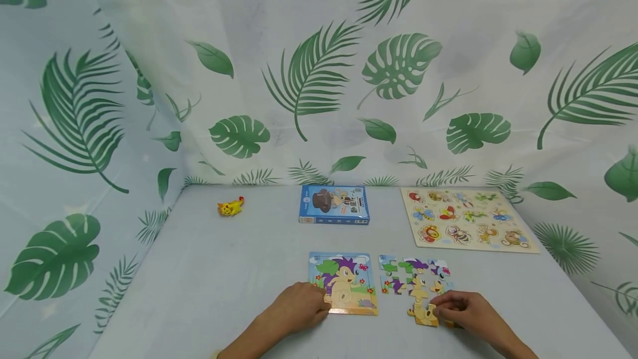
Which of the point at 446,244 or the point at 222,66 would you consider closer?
the point at 222,66

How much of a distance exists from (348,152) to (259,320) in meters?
0.477

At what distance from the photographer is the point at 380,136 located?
1.983ft

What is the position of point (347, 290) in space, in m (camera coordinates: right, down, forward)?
(0.085, 0.273, 0.532)

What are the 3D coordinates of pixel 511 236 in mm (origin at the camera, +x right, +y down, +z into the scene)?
(526, 163, 626)

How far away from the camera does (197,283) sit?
0.541 metres

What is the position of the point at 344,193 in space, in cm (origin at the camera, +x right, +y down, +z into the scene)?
(10.3, 4.5, 70.5)

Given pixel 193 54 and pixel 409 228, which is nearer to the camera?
pixel 193 54

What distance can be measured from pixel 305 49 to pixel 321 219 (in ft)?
1.452

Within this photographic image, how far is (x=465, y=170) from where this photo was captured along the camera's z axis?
0.712 metres

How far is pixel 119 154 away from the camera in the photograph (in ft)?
1.575

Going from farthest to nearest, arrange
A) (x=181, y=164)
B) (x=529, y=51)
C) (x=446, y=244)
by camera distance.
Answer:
(x=181, y=164) > (x=446, y=244) > (x=529, y=51)

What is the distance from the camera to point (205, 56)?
0.455 m

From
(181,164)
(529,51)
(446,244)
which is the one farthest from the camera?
(181,164)

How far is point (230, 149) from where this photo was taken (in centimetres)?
64.0

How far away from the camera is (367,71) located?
0.468 m

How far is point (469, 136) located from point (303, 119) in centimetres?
42.0

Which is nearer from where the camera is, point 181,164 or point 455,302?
point 455,302

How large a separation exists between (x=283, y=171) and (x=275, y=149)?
0.326 ft

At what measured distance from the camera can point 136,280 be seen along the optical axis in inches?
21.76

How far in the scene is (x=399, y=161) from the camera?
0.677m

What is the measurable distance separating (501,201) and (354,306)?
56.7 centimetres

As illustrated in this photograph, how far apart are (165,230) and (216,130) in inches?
13.16
